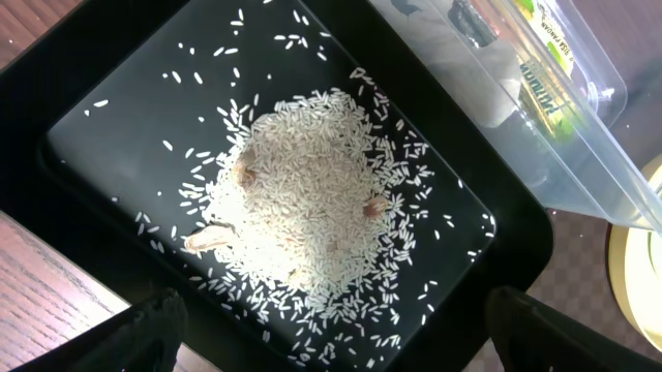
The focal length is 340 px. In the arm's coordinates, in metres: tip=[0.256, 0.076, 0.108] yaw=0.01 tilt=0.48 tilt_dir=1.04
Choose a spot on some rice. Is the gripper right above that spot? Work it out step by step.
Rice: at (309, 196)
Going straight down, the gripper lands at: (283, 232)
Error right in the image ≈ 0.016 m
Error up in the image ≈ 0.022 m
Image right, in the arm's axes = (cos(yaw), sin(yaw)) = (cos(0.01), sin(0.01)) = (1.000, 0.010)
Image up, in the arm's axes = (-sin(yaw), cos(yaw)) = (-0.010, 1.000)
Move = error right × image right + error up × image up = 0.016 × (1.000, 0.010) + 0.022 × (-0.010, 1.000) = (0.016, 0.022) m
Target = tip + move = (0.256, 0.076) + (0.016, 0.022) = (0.272, 0.098) m
Length of the move = √(0.016² + 0.022²) = 0.027 m
Lined up (within 0.02 m)? 0.027 ≥ 0.02, so no
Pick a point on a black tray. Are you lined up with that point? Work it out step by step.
Black tray: at (517, 238)
Going straight down, the gripper lands at: (283, 232)
Error right in the image ≈ 0.161 m
Error up in the image ≈ -0.007 m
Image right, in the arm's axes = (cos(yaw), sin(yaw)) = (cos(0.01), sin(0.01)) = (1.000, 0.010)
Image up, in the arm's axes = (-sin(yaw), cos(yaw)) = (-0.010, 1.000)
Move = error right × image right + error up × image up = 0.161 × (1.000, 0.010) + (-0.007) × (-0.010, 1.000) = (0.161, -0.005) m
Target = tip + move = (0.256, 0.076) + (0.161, -0.005) = (0.417, 0.071) m
Length of the move = √(0.161² + (-0.005)²) = 0.161 m
Lined up (within 0.02 m)? 0.161 ≥ 0.02, so no
